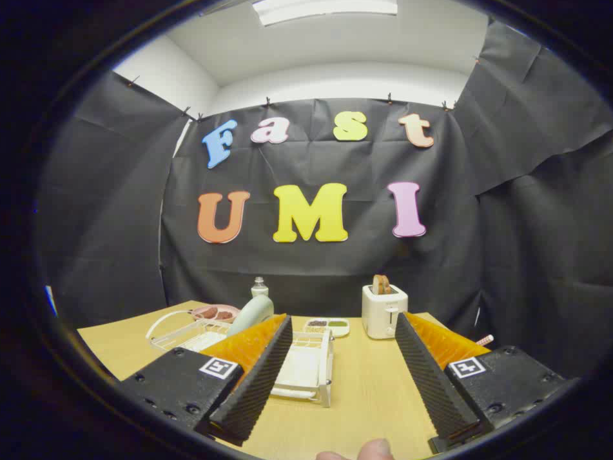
Checking: how far is the small two-part dish from my camera right now, in m? Roughly is fine.
Approx. 0.66 metres.
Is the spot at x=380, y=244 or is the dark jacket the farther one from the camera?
I can't see the dark jacket here.
